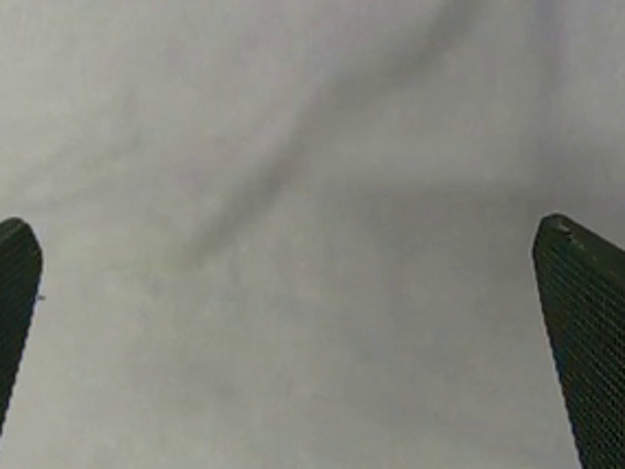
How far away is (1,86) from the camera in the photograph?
0.26 m

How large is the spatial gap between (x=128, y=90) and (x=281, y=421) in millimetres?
101

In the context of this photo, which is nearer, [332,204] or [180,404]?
[332,204]

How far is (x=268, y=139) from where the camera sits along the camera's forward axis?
0.23 metres

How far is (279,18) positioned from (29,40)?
0.08 m

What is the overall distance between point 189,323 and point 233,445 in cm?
3.7

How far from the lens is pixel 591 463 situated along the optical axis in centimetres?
12.7

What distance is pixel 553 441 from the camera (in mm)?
218

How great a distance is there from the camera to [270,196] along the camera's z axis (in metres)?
0.23

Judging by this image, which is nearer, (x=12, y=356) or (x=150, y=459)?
(x=12, y=356)

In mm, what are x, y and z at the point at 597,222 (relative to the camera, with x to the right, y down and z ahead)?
(67, -3, 202)

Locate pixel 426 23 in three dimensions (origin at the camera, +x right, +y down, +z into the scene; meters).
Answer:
(0.028, -0.052, 0.206)

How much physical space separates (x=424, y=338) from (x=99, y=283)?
9.7 centimetres

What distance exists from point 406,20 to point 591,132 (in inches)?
2.02

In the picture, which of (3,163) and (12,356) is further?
(3,163)

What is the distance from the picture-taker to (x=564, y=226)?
13.9 cm

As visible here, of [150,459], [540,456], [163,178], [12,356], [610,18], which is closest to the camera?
[12,356]

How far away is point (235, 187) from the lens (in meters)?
0.23

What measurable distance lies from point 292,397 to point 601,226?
0.10m

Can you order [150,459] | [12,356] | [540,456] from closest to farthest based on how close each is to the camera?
[12,356] < [540,456] < [150,459]

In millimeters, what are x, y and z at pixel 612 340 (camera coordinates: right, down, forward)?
(39, 14, 114)

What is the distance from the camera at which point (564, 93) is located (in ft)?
0.65

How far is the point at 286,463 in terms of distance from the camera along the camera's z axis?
0.25 meters
